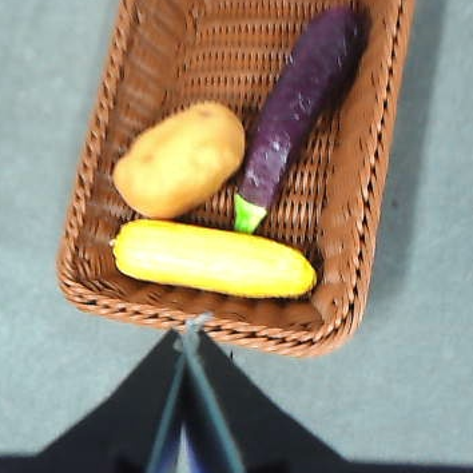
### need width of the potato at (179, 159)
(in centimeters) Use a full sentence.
Edge to edge, the potato at (179, 159) spans 6cm.

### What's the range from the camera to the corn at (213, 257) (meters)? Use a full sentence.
The range from the camera to the corn at (213, 257) is 0.38m.

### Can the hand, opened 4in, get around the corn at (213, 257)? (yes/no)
yes

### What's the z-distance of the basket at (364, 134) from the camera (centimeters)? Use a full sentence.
From the lens, the basket at (364, 134) is about 37cm away.

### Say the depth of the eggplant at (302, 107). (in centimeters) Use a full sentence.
The estimated depth of the eggplant at (302, 107) from the camera is 40cm.

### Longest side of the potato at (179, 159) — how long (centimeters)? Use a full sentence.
Physically, the potato at (179, 159) is about 9cm in length.

